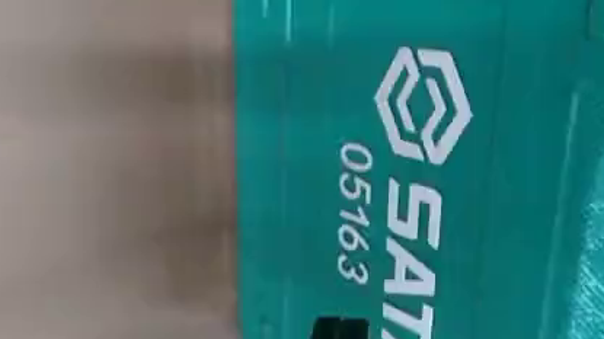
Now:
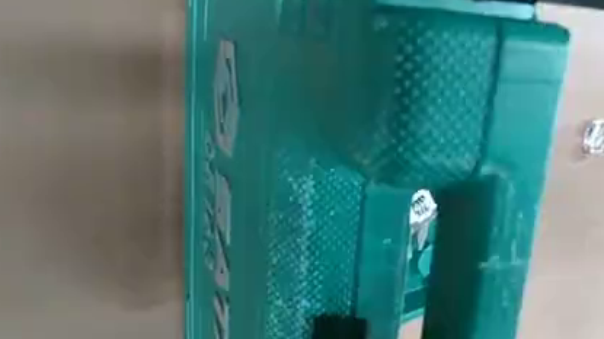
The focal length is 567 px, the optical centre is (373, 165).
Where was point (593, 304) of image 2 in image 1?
out of view
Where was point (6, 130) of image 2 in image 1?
[40, 144]
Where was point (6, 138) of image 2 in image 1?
[40, 152]
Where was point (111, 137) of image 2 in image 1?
[145, 148]
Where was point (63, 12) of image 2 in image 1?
[92, 21]
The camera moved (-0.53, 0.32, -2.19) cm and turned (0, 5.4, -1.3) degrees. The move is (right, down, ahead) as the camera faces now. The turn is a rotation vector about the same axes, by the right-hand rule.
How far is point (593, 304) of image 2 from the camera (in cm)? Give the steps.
Match in image 1: out of view, so can't triangulate
Estimated depth ≈ 83.5 cm
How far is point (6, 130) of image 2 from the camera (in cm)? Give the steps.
Match in image 1: (40, 144)
Lens distortion: small
Corrected for the turn = (40, 144) rotated by (0, -5.4, 1.3) degrees = (-36, 134)
Parallax in x = -36 − 6 = -42 px
Pixels from centre = -36 − 373 = -409 px
Depth = (focal length × move right − pixels from centre × move ahead) ÷ parallax = (567 × (-0.53) − (-409) × (-2.19)) ÷ (-42) = (-300.51 − 895.71) ÷ (-42) = -1196.22 ÷ (-42) = 28.5 cm
